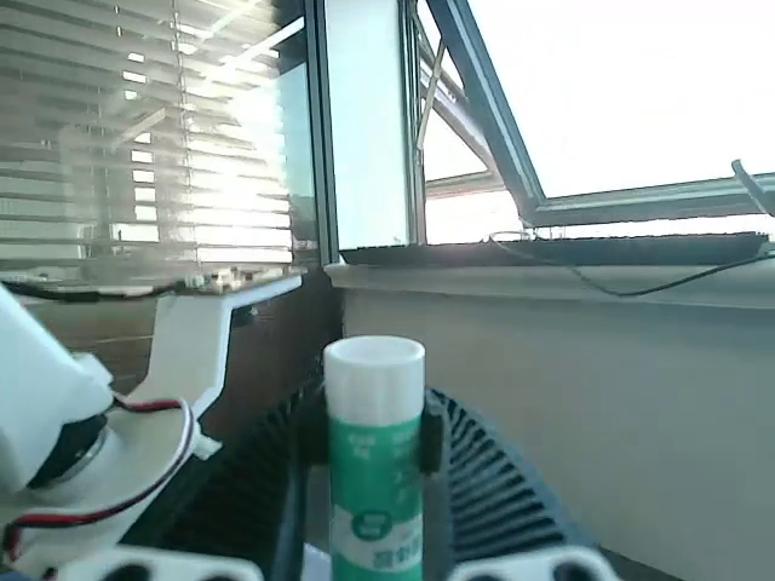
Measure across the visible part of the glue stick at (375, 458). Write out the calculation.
Actual size: about 1.9 cm
Opposite edges: (329, 458), (419, 458)
Size in pixels = 419 - 329 = 90 px
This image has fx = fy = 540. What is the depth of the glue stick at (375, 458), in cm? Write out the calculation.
Depth = focal length * actual size / size in pixels = 540 * 1.9 / 90 = 11.4 cm
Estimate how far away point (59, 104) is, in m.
0.613
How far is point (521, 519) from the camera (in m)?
0.085
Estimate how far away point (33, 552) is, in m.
0.138
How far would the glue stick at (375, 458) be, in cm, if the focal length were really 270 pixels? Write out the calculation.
Depth = focal length * actual size / size in pixels = 270 * 1.9 / 90 = 5.7 cm
